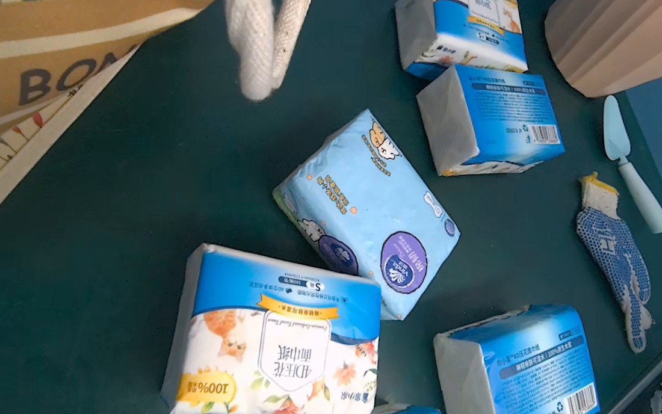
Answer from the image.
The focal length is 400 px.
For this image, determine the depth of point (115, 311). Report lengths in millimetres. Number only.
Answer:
269
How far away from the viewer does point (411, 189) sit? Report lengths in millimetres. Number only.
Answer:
331
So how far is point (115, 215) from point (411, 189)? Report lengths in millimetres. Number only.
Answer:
221
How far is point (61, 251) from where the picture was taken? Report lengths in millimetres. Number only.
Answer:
263
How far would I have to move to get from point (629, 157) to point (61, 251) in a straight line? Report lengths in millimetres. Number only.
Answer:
756
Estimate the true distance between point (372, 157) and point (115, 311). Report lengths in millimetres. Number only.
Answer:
206
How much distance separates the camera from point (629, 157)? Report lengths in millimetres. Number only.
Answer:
634
